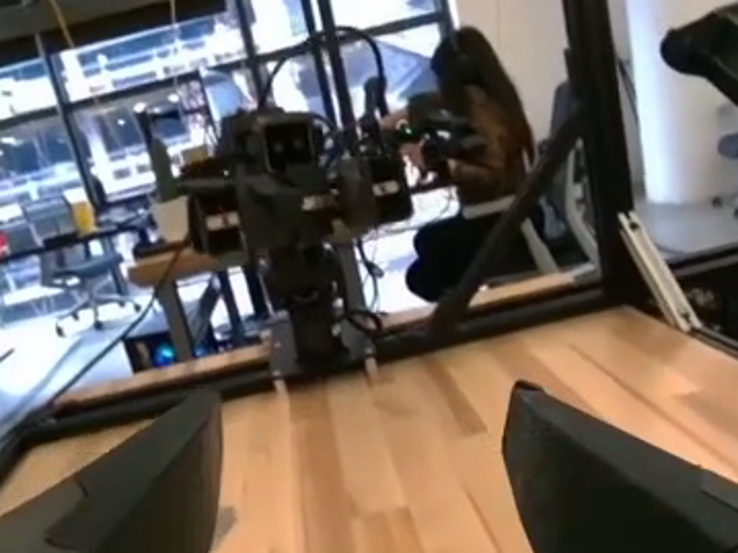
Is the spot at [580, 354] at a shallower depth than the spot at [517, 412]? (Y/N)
N
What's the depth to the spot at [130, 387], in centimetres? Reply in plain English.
The spot at [130, 387] has a depth from the camera of 82.9cm.
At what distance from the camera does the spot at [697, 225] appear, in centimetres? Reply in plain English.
In this image, the depth of the spot at [697, 225] is roughly 395.4cm.
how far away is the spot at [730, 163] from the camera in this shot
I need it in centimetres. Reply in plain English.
Measured from the camera, the spot at [730, 163] is 429.3cm away.
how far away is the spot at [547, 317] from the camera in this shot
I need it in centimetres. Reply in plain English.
The range from the camera to the spot at [547, 317] is 81.6cm.
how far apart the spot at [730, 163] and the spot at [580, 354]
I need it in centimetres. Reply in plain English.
The distance separating the spot at [730, 163] and the spot at [580, 354] is roughly 414.5cm.
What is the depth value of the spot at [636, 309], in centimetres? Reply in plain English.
The spot at [636, 309] sits 80.9cm from the camera.
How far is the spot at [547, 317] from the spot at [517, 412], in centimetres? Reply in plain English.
Between the spot at [547, 317] and the spot at [517, 412], the distance is 73.8cm.
